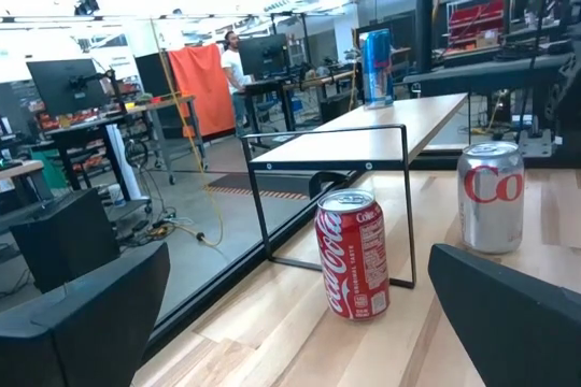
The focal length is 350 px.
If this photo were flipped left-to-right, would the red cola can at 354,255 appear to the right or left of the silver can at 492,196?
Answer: Right
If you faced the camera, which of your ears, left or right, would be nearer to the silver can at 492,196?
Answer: Left
